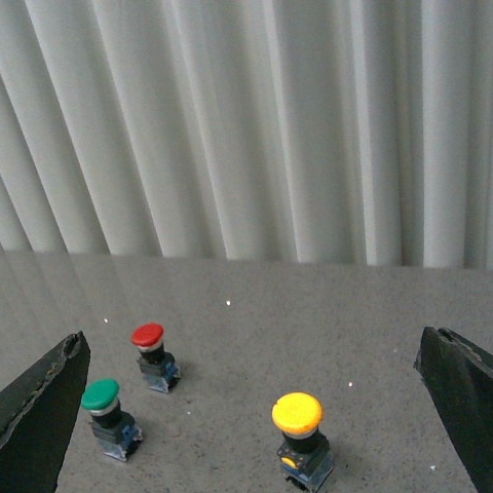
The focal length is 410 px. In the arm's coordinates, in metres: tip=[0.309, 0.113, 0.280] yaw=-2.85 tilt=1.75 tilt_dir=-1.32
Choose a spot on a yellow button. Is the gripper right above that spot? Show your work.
Yellow button: pixel (299, 431)
Spot straight below the gripper: below the image
Error right in the image: about 0.020 m
Error up in the image: about 0.156 m
Image right, in the arm's axes = (cos(yaw), sin(yaw)) = (cos(-2.85), sin(-2.85)) = (-0.958, -0.287)
Image up, in the arm's axes = (-sin(yaw), cos(yaw)) = (0.287, -0.958)
Move = error right * image right + error up * image up = 0.020 * (-0.958, -0.287) + 0.156 * (0.287, -0.958) = (0.026, -0.155) m
New position = tip + move = (0.309, 0.113) + (0.026, -0.155) = (0.335, -0.042) m
Length of the move = sqrt(0.026^2 + (-0.155)^2) = 0.157 m
Lined up (within 0.02 m)? 0.157 >= 0.02, so no
